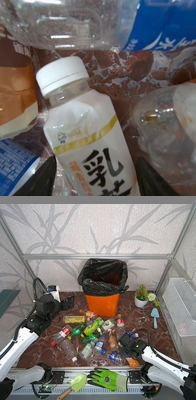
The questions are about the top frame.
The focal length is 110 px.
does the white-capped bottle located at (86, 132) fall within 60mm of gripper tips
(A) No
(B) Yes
B
